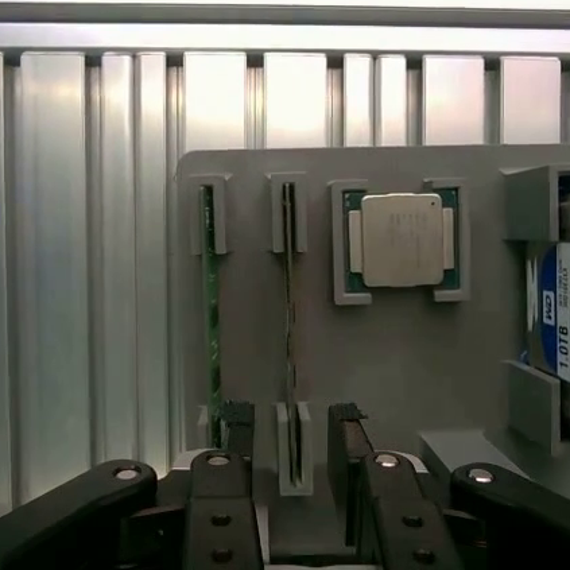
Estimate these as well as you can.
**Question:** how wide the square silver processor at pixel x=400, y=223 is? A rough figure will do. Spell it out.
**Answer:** Four centimetres

